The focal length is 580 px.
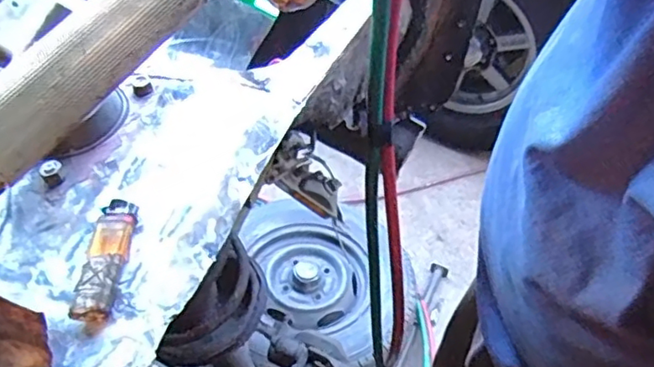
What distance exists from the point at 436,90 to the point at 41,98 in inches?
29.51

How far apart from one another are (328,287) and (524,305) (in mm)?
1093

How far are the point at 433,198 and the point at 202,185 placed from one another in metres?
1.551

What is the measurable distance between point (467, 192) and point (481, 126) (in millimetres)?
297

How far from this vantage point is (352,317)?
135.9 cm

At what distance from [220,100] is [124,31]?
0.818 feet

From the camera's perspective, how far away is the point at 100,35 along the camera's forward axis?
196mm

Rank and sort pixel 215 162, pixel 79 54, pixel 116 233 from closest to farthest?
pixel 79 54
pixel 116 233
pixel 215 162

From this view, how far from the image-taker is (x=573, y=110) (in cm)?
31.0

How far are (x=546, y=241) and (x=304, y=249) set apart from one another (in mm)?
1201

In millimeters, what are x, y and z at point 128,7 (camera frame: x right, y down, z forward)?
(-68, -61, 201)

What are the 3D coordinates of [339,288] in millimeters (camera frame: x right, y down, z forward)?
(32, 258, 1431)

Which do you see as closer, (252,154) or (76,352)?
(76,352)

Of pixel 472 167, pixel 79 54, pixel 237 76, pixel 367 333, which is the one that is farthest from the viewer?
pixel 472 167

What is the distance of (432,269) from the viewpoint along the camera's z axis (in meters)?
1.655

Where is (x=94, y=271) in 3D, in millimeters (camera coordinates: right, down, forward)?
(-140, 53, 352)

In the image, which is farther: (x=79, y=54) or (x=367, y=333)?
(x=367, y=333)

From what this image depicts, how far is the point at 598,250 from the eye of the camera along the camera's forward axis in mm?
312

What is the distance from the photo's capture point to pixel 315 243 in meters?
1.523

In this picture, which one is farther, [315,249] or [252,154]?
[315,249]

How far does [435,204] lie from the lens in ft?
6.113

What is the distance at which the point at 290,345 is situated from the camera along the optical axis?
84.6 centimetres

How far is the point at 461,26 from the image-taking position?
2.579ft
